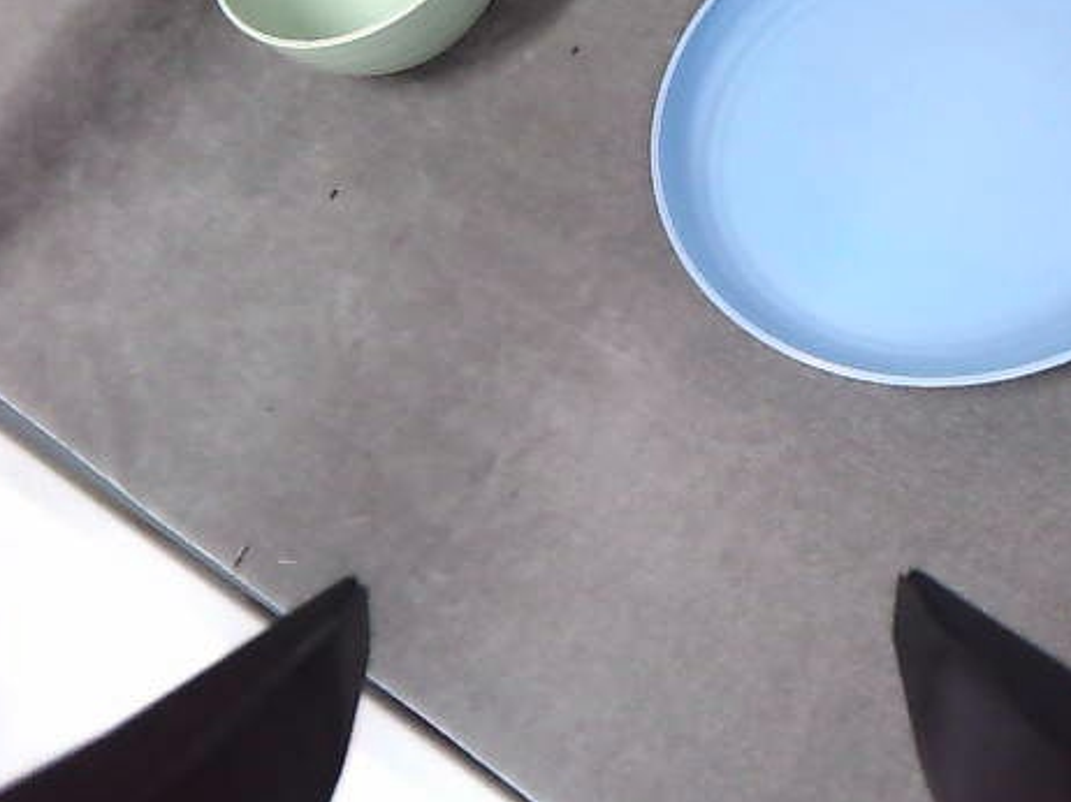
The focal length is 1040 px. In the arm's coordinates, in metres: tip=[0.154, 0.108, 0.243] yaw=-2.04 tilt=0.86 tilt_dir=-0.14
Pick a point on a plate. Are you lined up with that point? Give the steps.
Plate: at (960, 121)
Going straight down, the gripper lands at: (883, 748)
Offset right in the image ≈ 0.048 m
Offset up in the image ≈ 0.208 m
Image right, in the arm's axes = (cos(yaw), sin(yaw)) = (cos(-2.04), sin(-2.04)) = (-0.452, -0.892)
Image up, in the arm's axes = (-sin(yaw), cos(yaw)) = (0.892, -0.452)
Move = offset right × image right + offset up × image up = 0.048 × (-0.452, -0.892) + 0.208 × (0.892, -0.452) = (0.164, -0.137) m
Target = tip + move = (0.154, 0.108) + (0.164, -0.137) = (0.318, -0.029) m
Length of the move = √(0.164² + (-0.137)²) = 0.214 m
Lined up (within 0.02 m)? 0.214 ≥ 0.02, so no
